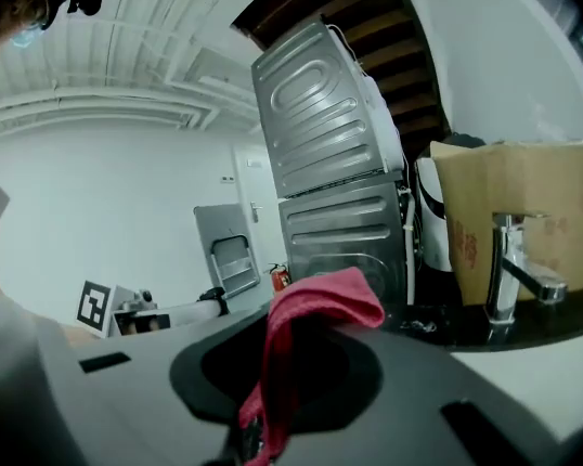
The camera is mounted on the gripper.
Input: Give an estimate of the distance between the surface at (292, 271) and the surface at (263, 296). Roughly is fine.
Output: 138 cm
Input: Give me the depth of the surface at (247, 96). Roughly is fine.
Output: 158 cm
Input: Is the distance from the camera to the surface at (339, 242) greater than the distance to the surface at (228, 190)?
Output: no
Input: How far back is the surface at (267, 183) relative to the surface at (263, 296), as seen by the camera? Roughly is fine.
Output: 78 cm
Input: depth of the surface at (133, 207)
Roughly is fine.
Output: 124 cm
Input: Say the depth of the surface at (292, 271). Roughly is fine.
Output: 79 cm
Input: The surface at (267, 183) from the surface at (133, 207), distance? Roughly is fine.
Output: 201 cm
